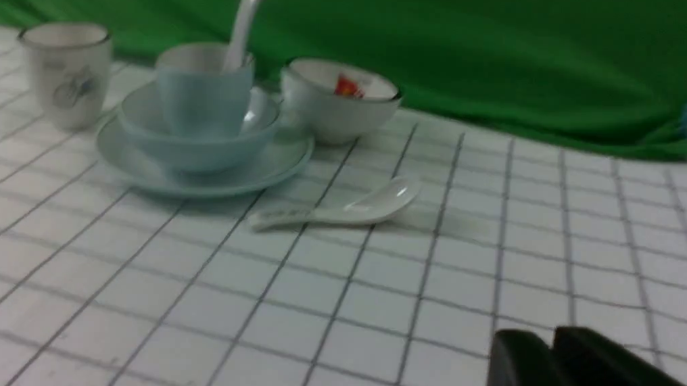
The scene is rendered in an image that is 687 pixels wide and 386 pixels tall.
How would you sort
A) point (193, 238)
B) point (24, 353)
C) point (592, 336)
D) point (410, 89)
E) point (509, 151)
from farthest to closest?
point (410, 89) → point (509, 151) → point (193, 238) → point (24, 353) → point (592, 336)

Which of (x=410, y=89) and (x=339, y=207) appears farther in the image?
(x=410, y=89)

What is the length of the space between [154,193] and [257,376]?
0.677ft

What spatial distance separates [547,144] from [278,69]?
304mm

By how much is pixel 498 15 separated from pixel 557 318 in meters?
0.340

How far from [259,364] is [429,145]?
12.51 inches

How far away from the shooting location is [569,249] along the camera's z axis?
0.454 meters

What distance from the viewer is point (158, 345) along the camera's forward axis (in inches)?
13.17

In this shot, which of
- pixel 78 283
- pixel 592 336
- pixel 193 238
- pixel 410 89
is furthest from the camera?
pixel 410 89

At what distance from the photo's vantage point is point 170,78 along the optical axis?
1.496 ft

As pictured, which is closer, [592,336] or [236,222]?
[592,336]

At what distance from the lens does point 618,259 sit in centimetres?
44.7

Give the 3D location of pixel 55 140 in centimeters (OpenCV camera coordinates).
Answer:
(-25.6, -4.7, 54.1)

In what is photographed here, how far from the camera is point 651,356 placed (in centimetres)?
36.4

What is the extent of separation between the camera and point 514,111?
0.635m

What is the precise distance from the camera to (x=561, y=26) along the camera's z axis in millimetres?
599

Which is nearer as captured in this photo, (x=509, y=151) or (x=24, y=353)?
(x=24, y=353)

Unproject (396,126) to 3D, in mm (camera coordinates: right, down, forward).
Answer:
(53, -67, 621)

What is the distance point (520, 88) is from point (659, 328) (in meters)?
0.311

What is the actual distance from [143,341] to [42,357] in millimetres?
51

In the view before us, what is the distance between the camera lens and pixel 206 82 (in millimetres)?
452

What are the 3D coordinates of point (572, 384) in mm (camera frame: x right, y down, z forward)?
(36, 31, 99)

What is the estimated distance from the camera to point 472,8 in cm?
61.8
